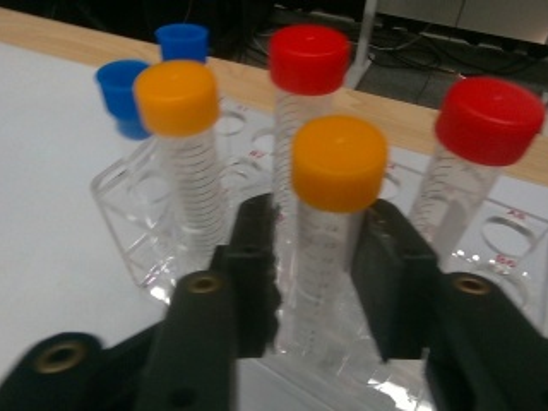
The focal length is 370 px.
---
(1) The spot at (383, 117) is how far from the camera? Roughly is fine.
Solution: 33 cm
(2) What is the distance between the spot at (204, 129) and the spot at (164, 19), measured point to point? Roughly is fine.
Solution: 148 cm
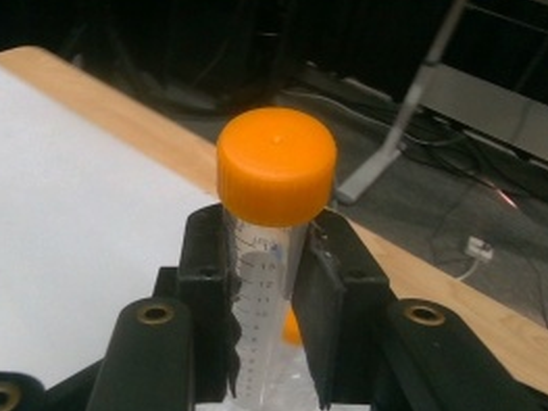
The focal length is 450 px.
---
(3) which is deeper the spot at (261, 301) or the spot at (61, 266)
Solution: the spot at (61, 266)
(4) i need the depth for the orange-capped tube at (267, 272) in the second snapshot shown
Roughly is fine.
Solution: 9 cm
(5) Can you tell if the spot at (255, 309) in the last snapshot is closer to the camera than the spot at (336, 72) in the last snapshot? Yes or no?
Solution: yes
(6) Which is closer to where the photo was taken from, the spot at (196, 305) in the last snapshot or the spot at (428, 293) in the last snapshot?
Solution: the spot at (196, 305) in the last snapshot
